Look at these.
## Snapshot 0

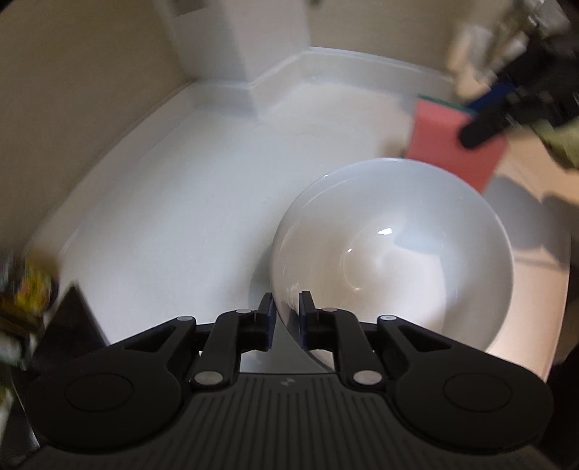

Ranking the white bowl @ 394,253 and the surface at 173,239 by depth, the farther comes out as the surface at 173,239.
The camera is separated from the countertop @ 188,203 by 32 centimetres.
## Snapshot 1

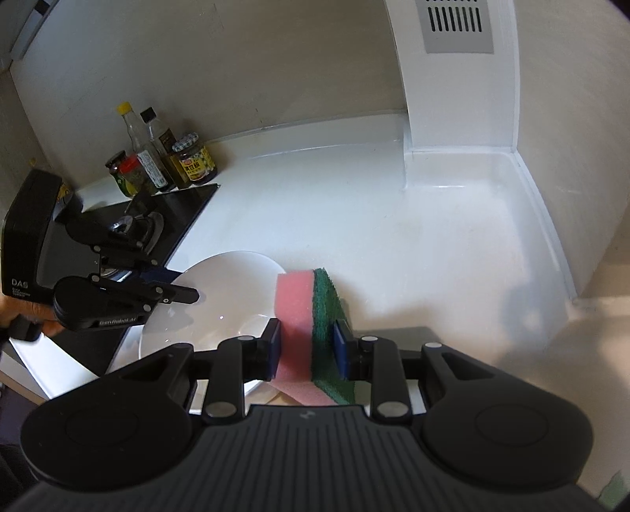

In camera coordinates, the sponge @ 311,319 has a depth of 14 centimetres.
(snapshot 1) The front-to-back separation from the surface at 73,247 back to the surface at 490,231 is 9 centimetres.
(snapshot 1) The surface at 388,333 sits 25 centimetres from the camera.
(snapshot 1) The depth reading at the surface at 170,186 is 61 centimetres.
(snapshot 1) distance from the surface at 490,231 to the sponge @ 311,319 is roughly 26 centimetres
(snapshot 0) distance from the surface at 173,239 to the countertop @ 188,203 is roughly 5 centimetres
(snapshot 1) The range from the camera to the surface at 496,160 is 31 centimetres.
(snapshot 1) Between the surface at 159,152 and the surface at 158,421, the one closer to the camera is the surface at 158,421.
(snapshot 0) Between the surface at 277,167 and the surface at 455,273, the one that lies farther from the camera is the surface at 277,167.
